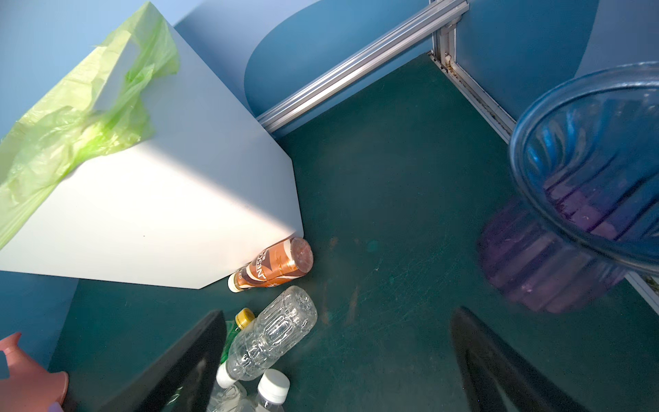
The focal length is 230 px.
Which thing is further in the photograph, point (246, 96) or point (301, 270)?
point (246, 96)

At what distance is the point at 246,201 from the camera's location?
0.972ft

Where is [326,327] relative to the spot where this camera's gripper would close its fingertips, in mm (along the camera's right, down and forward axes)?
(-5, 137, 245)

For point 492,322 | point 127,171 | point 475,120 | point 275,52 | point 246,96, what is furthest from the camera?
point 246,96

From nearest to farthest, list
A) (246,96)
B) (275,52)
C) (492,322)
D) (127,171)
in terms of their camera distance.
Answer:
(127,171), (492,322), (275,52), (246,96)

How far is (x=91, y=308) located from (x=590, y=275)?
3.159ft

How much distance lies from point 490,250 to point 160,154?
0.322m

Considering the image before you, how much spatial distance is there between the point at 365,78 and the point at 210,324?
0.509 metres

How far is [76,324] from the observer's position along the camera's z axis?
614 millimetres

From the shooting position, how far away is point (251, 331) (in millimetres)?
324

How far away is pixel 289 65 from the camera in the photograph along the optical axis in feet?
1.474

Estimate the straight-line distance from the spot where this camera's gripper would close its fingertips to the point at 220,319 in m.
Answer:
0.044

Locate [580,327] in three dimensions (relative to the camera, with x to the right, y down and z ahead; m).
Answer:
(0.251, 0.130, 0.232)

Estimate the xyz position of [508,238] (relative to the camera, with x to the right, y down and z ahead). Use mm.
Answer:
(151, 39, 197)

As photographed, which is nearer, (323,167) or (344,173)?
(344,173)

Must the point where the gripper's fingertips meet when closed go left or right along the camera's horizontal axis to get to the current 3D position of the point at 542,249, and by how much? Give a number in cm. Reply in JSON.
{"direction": "right", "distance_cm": 14.8}

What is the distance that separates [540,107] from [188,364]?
194mm

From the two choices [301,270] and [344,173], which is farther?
[344,173]

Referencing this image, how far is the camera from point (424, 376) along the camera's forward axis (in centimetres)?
26.9

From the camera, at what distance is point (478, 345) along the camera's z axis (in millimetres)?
77

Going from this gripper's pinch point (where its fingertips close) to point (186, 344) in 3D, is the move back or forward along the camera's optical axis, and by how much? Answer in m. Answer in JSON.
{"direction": "back", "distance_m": 0.020}

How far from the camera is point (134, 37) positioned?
0.737 feet

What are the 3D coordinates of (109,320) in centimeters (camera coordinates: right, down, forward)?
(-53.9, 29.8, 56.2)

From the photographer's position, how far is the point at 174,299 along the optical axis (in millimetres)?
497

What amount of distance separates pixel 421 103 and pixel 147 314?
71.1 cm

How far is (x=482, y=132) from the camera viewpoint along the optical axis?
358 millimetres

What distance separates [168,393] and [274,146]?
0.427 metres
